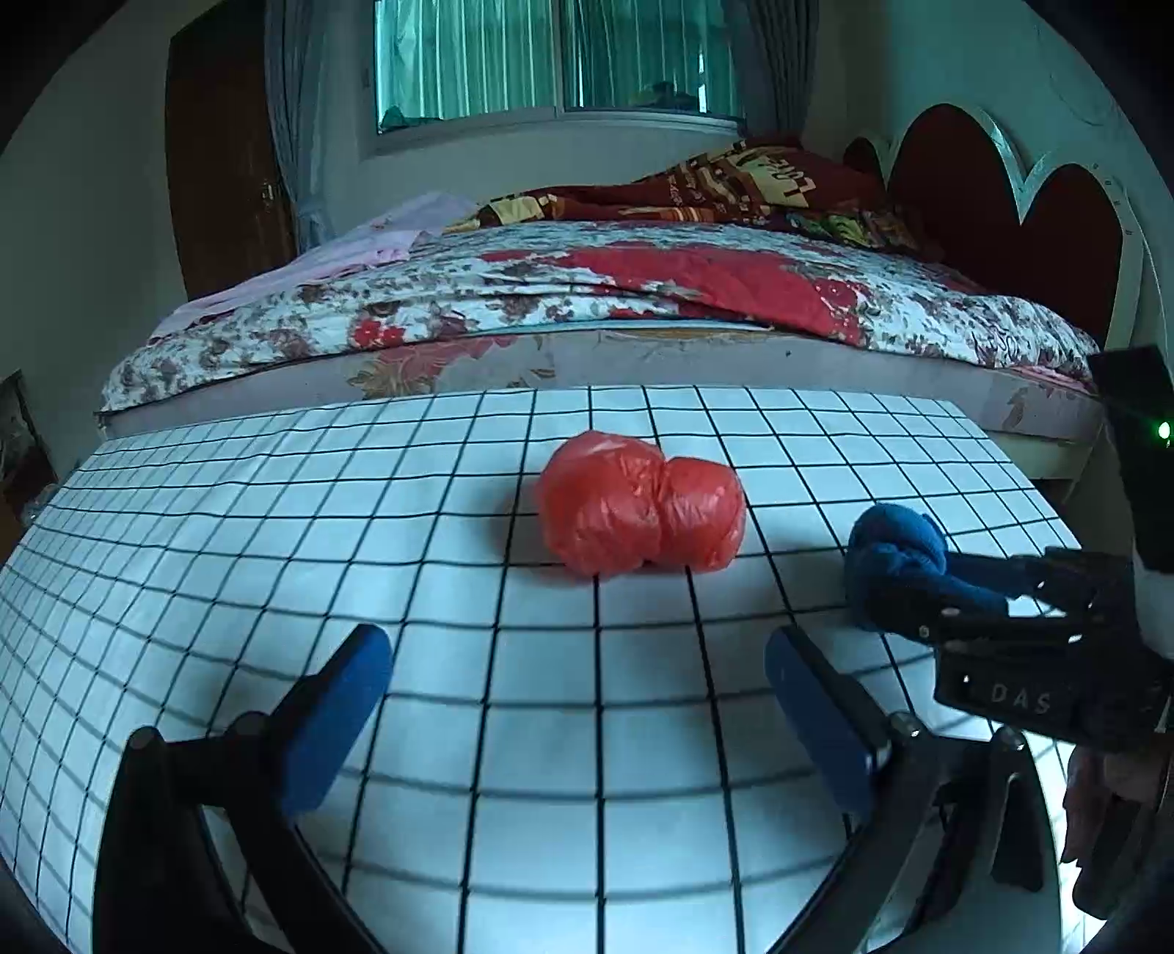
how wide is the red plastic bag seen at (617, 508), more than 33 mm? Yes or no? yes
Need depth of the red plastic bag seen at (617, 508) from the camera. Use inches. roughly 7.2 in
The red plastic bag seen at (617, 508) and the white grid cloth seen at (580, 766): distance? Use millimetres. roughly 102 mm
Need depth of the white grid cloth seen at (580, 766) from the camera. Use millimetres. roughly 142 mm
